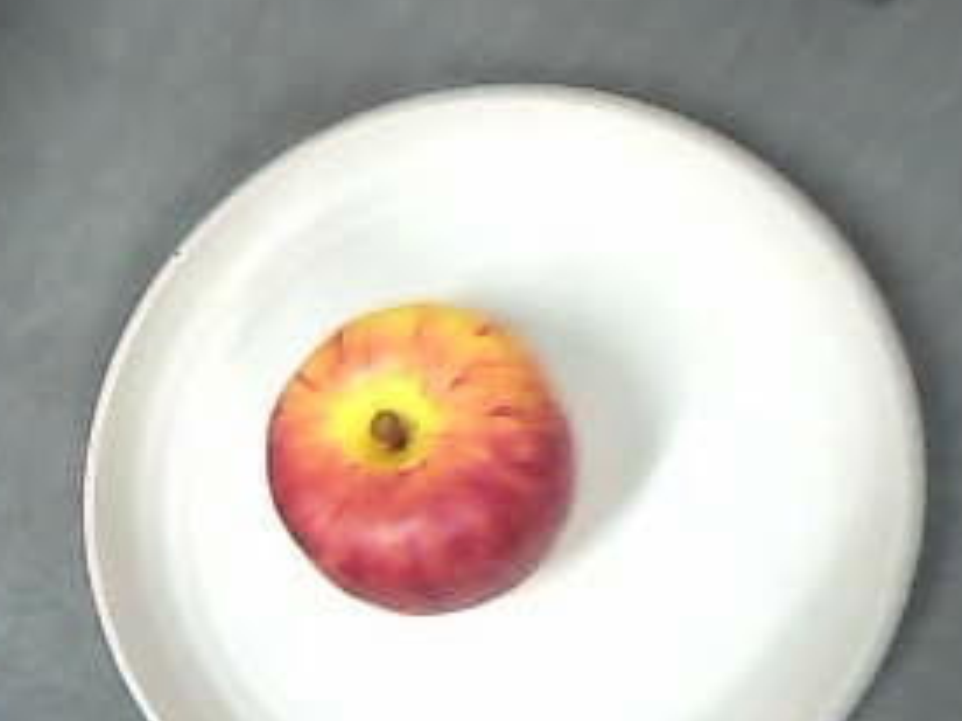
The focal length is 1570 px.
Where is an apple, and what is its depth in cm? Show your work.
Location: (421, 442)
Opposite edges: (355, 319), (482, 600)
Apparent span = √((482 − 355)² + (600 − 319)²) = 308 px
True span ≈ 7.1 cm
Depth = focal length × true span / apparent span = 1570 × 7.1 / 308 = 36.2 cm
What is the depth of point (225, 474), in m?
0.424
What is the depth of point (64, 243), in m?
0.455
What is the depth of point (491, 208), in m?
0.415
